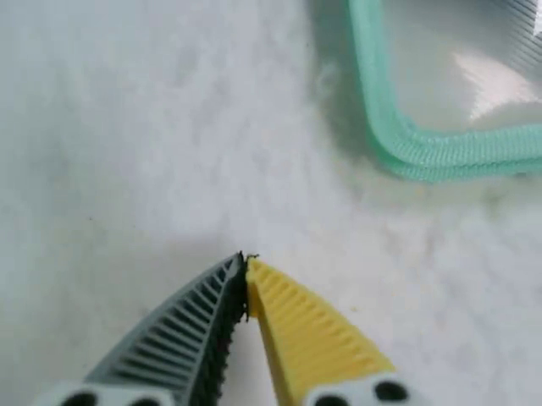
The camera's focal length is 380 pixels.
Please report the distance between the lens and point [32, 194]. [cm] 17.1 cm
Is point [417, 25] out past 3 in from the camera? Yes
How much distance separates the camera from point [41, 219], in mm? 168 mm
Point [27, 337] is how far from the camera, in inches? 6.3 in
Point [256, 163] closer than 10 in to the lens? Yes
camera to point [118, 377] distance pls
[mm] 83 mm
